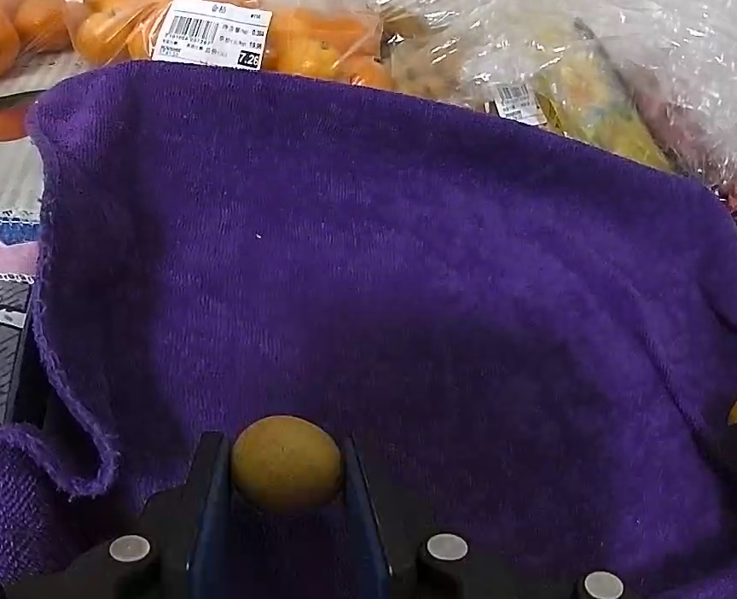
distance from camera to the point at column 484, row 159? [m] roughly 0.226 m
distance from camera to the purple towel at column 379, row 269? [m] roughly 0.187 m
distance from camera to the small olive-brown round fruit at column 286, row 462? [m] roughly 0.105 m
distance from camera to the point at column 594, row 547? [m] roughly 0.148 m
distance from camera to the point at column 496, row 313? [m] roughly 0.194 m
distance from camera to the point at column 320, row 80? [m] roughly 0.196 m
